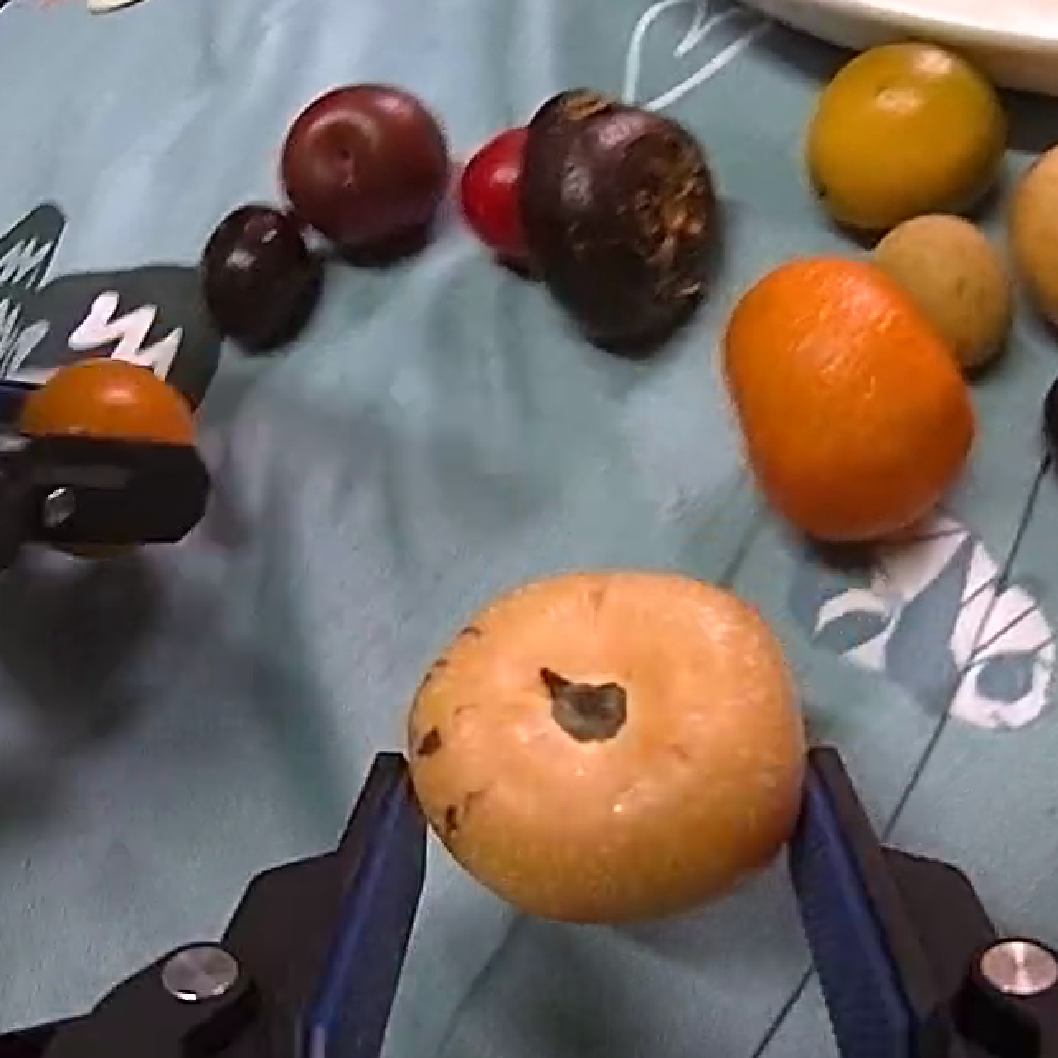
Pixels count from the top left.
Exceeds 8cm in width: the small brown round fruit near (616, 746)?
no

